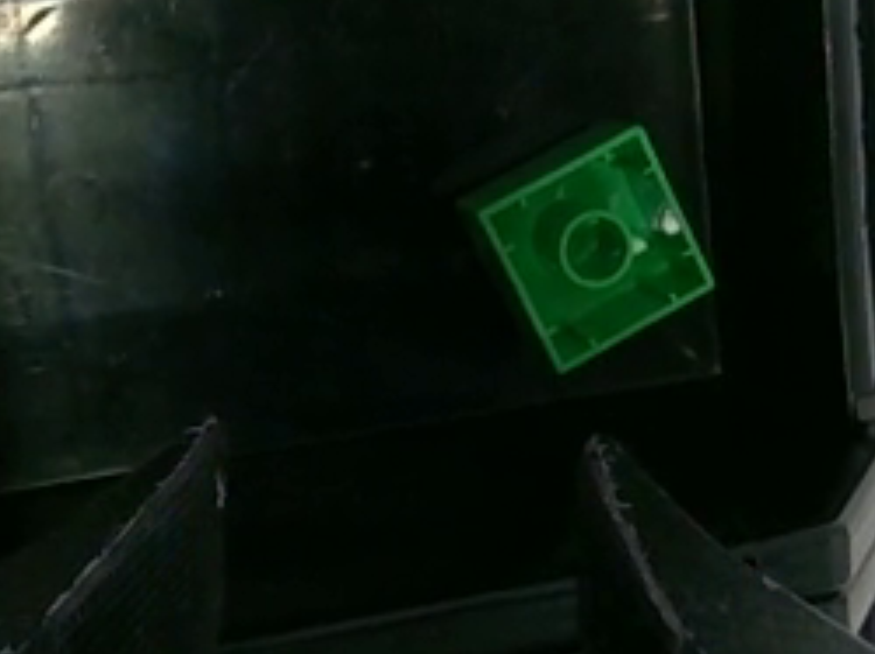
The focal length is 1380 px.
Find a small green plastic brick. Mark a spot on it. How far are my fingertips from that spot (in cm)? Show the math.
Where the fingertips would meet: at (395, 455), depth ≈ 14.9 cm
Small green plastic brick: at (589, 239), depth ≈ 23.1 cm
Ahead = object depth - fingertip depth = 23.1 - 14.9 = 8.2 cm
Right of the fingertips ≈ 2.9 cm
Down from the fingertips ≈ -2.6 cm
Total distance = √(ahead² + right² + down²) = √(8.2² + 2.9² + (-2.6)²) = 9.1 cm
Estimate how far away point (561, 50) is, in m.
0.246
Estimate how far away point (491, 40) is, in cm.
24.4
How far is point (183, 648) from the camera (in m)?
0.130
